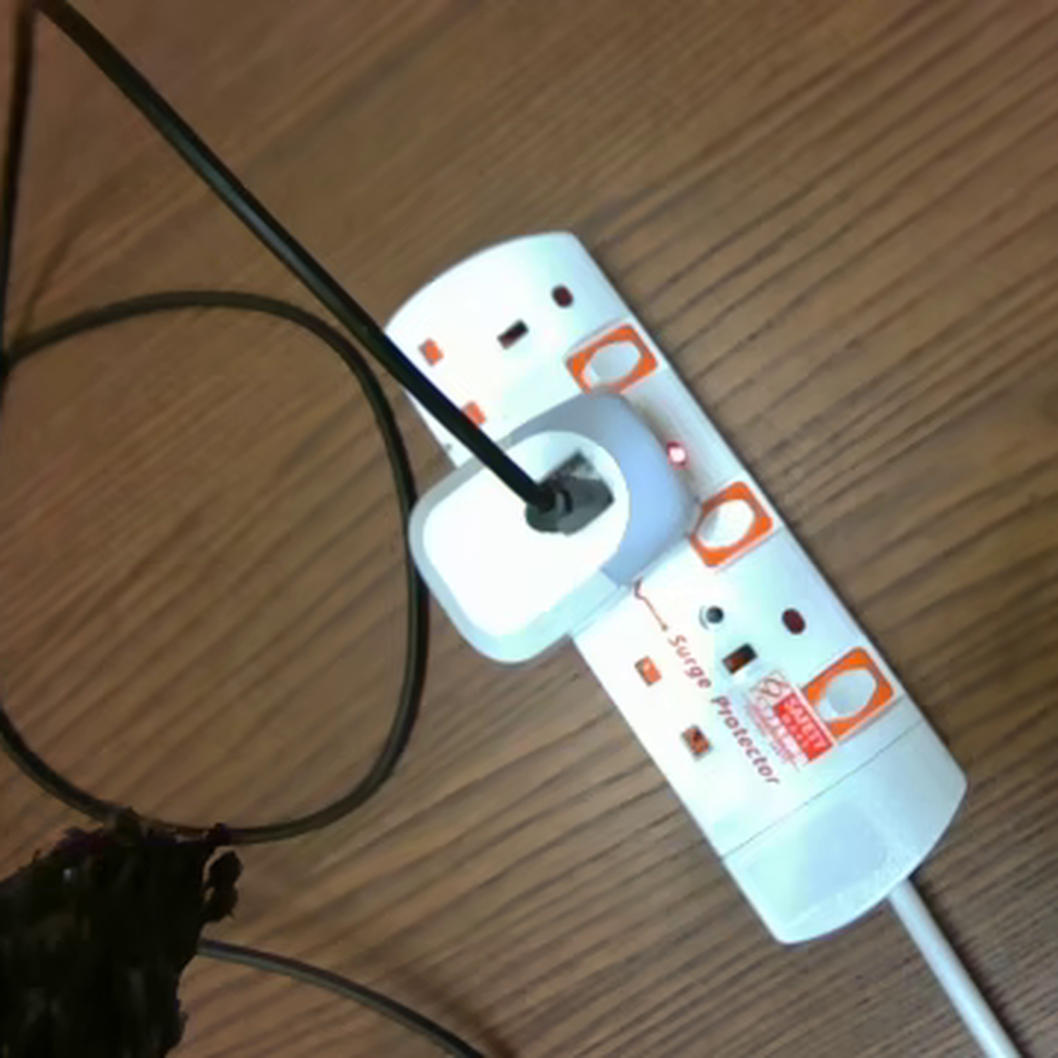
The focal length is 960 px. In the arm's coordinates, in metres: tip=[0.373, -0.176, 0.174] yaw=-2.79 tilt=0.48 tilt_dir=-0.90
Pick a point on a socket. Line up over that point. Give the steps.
Socket: at (739, 683)
Going straight down, the gripper lands at: (758, 671)
Error right in the image: about -0.005 m
Error up in the image: about -0.003 m
Image right, in the arm's axes = (cos(yaw), sin(yaw)) = (cos(-2.79), sin(-2.79)) = (-0.939, -0.344)
Image up, in the arm's axes = (-sin(yaw), cos(yaw)) = (0.344, -0.939)
Move = error right * image right + error up * image up = -0.005 * (-0.939, -0.344) + (-0.003) * (0.344, -0.939) = (0.004, 0.005) m
Target = tip + move = (0.373, -0.176) + (0.004, 0.005) = (0.377, -0.171) m
Distance to move = sqrt(0.004^2 + 0.005^2) = 0.006 m
Lined up before moving (within 0.02 m)? 0.006 < 0.02, so yes
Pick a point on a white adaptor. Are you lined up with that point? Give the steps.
White adaptor: at (527, 551)
Going straight down, the gripper lands at: (758, 671)
Error right in the image: about -0.053 m
Error up in the image: about 0.031 m
Image right, in the arm's axes = (cos(yaw), sin(yaw)) = (cos(-2.79), sin(-2.79)) = (-0.939, -0.344)
Image up, in the arm's axes = (-sin(yaw), cos(yaw)) = (0.344, -0.939)
Move = error right * image right + error up * image up = -0.053 * (-0.939, -0.344) + 0.031 * (0.344, -0.939) = (0.060, -0.011) m
Target = tip + move = (0.373, -0.176) + (0.060, -0.011) = (0.433, -0.187) m
Distance to move = sqrt(0.060^2 + (-0.011)^2) = 0.061 m
Lined up (within 0.02 m)? 0.061 >= 0.02, so no
